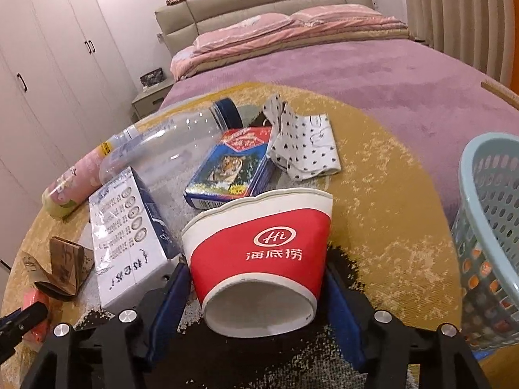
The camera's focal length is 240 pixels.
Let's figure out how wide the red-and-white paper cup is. I'd put it at 0.065 meters.
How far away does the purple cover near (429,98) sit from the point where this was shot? 0.576 meters or so.
